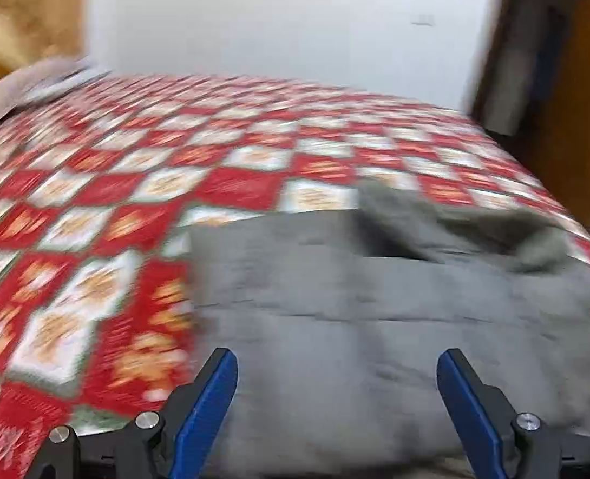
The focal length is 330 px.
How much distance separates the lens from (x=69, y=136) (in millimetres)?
605

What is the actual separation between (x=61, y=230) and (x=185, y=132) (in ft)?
1.131

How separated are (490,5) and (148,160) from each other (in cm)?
230.6

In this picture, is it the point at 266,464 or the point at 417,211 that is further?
the point at 417,211

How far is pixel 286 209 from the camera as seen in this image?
39.7 centimetres

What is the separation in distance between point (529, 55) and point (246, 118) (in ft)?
13.461

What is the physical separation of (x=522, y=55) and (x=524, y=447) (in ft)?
14.759

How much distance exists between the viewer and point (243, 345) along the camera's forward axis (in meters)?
0.194

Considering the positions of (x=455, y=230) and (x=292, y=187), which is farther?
(x=292, y=187)

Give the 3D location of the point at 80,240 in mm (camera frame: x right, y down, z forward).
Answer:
(-249, -4, 327)

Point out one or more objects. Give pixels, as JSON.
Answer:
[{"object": "large grey padded jacket", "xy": [386, 314]}]

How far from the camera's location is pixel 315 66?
1934mm

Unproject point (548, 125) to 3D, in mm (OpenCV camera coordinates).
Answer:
(1983, -978, 1992)

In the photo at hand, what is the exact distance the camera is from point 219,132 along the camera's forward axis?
0.624 metres

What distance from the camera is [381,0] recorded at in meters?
1.638

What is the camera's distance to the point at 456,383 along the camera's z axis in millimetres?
87

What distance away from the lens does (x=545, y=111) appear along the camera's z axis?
6.603 feet

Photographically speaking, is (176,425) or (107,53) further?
(107,53)
